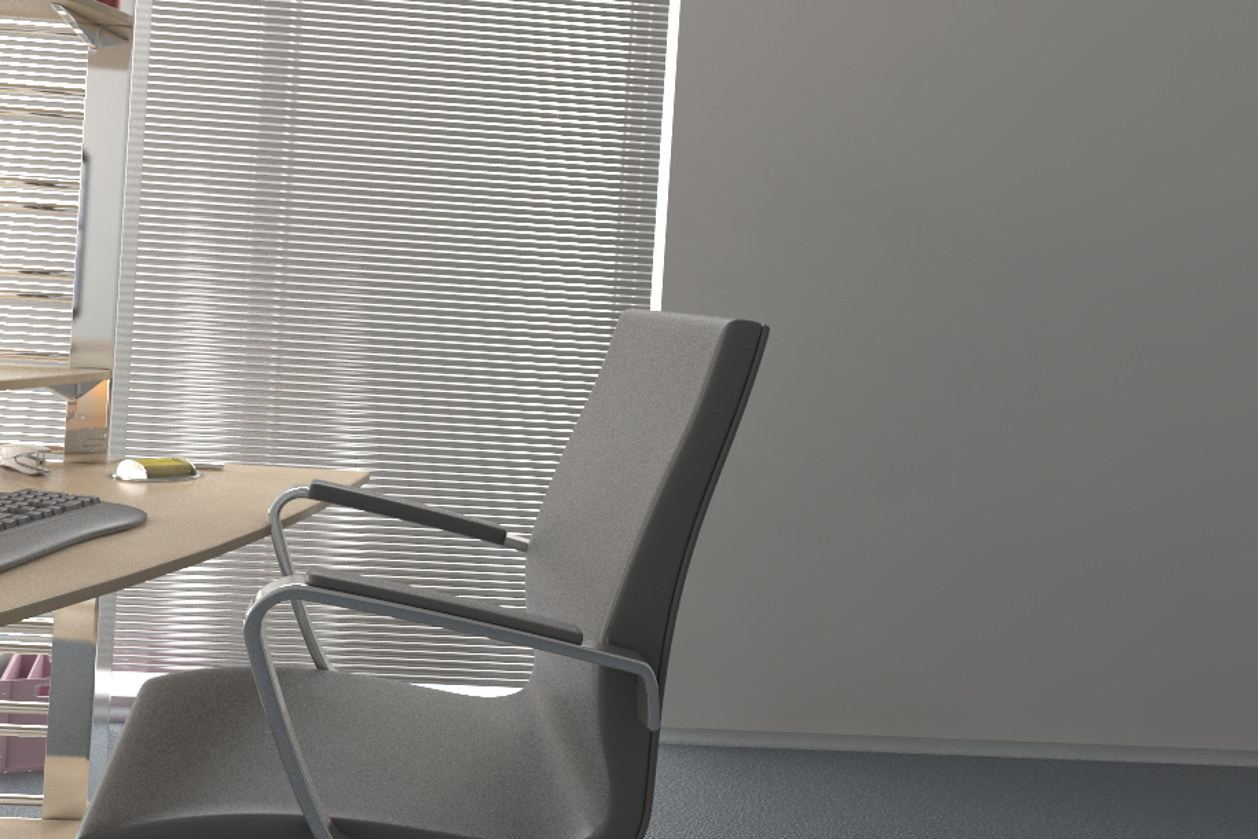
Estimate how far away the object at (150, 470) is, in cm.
194.2
